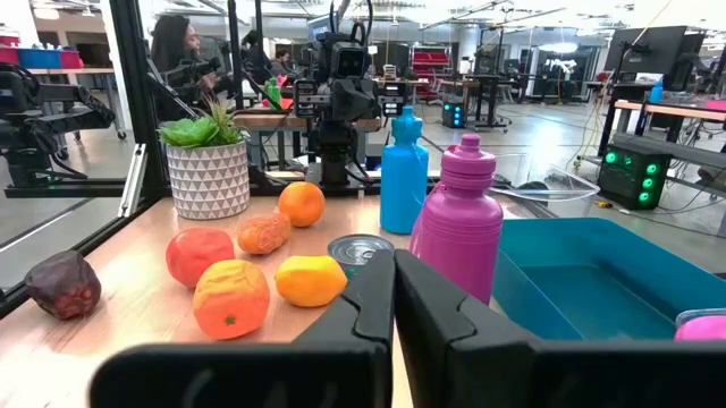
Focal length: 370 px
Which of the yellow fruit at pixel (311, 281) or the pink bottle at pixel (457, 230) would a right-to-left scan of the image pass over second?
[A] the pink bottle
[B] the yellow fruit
[B] the yellow fruit
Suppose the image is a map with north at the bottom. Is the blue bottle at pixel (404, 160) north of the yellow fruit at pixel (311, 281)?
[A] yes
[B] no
[B] no
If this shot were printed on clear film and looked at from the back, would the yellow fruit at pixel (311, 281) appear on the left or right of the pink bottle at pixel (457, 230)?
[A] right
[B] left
[A] right
